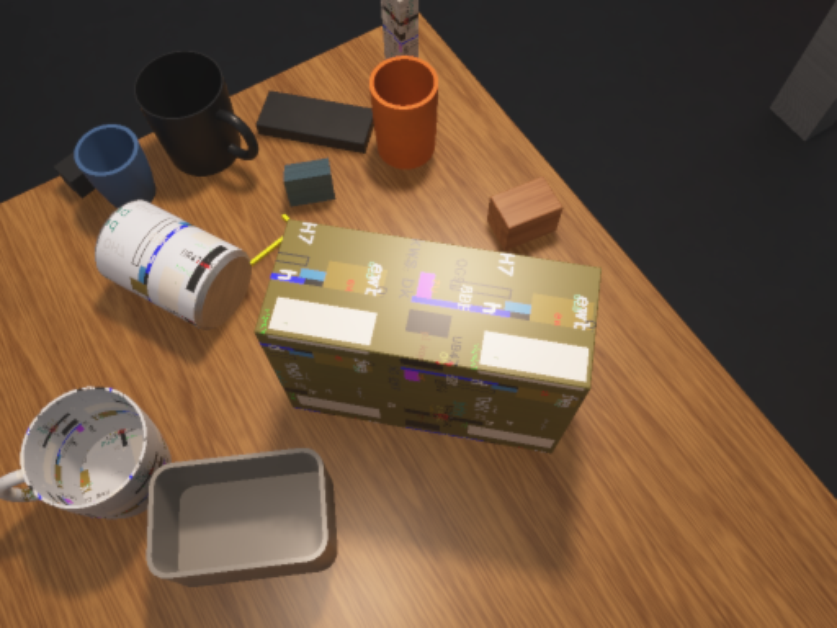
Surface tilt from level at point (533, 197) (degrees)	0
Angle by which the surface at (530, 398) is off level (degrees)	90
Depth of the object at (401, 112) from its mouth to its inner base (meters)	0.082
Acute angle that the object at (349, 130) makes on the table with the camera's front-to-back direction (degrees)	76
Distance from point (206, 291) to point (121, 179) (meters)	0.147
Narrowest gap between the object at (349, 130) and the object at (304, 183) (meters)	0.012
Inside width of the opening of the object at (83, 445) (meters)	0.084
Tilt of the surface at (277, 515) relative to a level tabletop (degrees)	0
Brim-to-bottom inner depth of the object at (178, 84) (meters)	0.083
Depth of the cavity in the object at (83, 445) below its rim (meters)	0.078
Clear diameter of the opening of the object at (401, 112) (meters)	0.053
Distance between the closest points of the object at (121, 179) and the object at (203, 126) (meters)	0.016
